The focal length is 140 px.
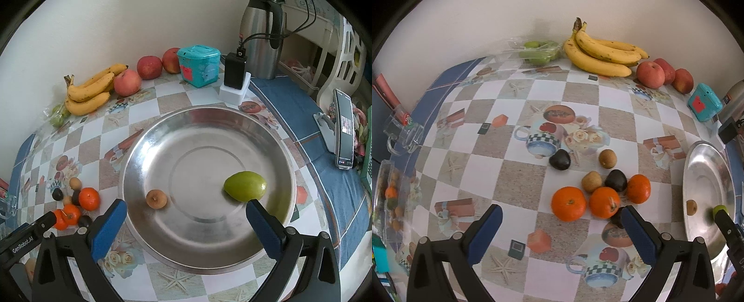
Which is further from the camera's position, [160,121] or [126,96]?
[126,96]

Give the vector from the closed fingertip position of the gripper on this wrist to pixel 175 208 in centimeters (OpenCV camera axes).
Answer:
(-1.3, 2.8, 5.1)

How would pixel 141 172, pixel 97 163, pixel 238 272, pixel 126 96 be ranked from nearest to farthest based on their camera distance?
pixel 238 272 < pixel 141 172 < pixel 97 163 < pixel 126 96

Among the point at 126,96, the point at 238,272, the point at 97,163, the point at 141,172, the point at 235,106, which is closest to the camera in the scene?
the point at 238,272

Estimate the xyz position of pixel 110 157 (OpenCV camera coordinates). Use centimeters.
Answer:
(-13.5, -0.3, 23.2)

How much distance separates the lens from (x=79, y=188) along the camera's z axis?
0.20 meters

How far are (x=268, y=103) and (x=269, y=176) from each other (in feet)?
0.59

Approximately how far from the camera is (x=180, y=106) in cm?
27.2

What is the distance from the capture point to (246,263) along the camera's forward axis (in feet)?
0.36

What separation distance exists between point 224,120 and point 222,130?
1.6cm

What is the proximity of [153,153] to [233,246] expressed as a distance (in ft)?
0.57

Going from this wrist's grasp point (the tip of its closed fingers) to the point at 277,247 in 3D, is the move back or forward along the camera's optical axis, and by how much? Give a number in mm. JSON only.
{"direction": "back", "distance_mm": 73}

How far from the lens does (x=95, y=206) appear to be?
0.583ft

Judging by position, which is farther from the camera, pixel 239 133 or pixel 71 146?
pixel 71 146

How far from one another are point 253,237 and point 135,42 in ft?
1.75

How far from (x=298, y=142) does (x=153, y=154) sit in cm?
26.2

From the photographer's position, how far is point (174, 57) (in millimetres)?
305

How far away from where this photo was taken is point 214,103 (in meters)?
0.27

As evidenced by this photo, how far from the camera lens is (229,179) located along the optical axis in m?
0.17

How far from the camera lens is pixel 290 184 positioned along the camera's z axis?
0.474 feet

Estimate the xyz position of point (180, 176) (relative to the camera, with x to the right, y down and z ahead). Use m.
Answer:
(-0.006, 0.024, 0.202)

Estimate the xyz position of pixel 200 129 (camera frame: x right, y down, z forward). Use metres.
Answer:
(0.026, -0.050, 0.232)

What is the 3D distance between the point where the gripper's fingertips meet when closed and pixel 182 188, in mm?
65

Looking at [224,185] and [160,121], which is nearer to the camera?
[224,185]

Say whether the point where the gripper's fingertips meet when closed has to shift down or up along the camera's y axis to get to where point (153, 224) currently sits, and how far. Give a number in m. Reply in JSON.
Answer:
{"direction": "down", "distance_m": 0.046}

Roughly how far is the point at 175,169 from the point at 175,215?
68 mm

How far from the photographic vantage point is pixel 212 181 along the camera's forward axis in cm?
19.4
